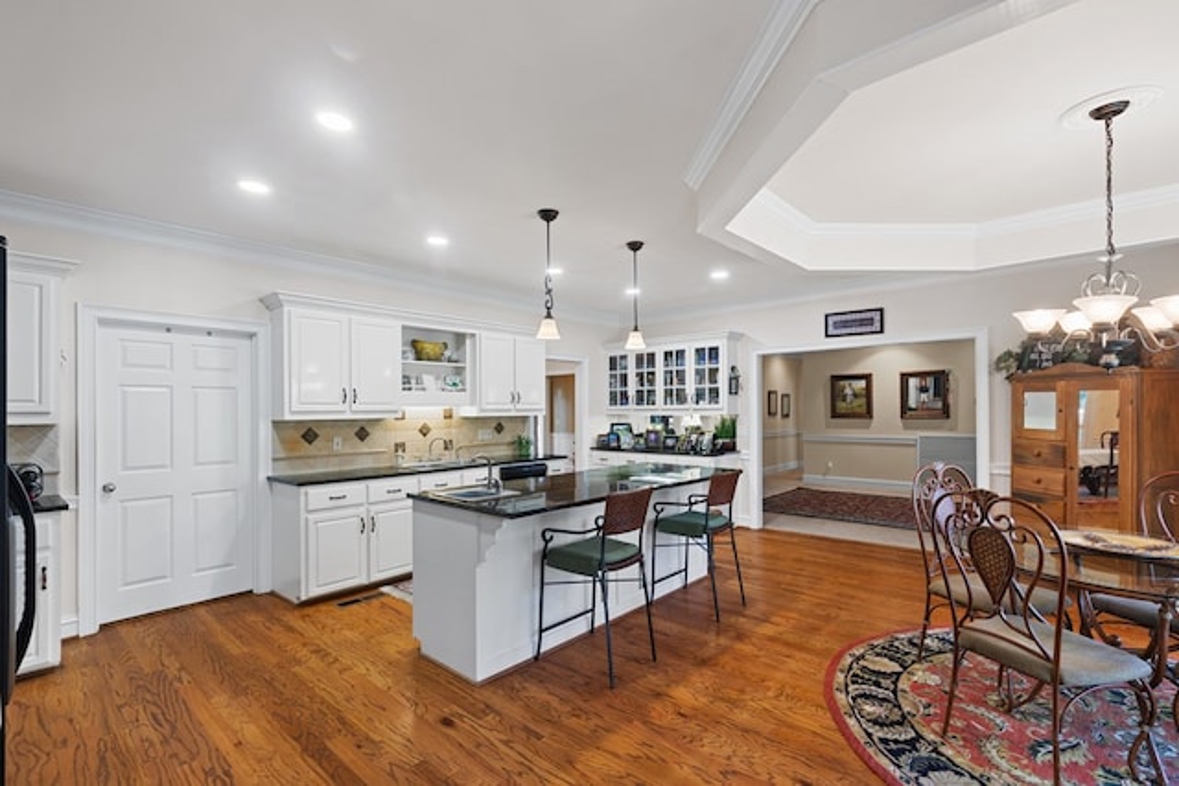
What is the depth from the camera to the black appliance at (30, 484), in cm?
315.4
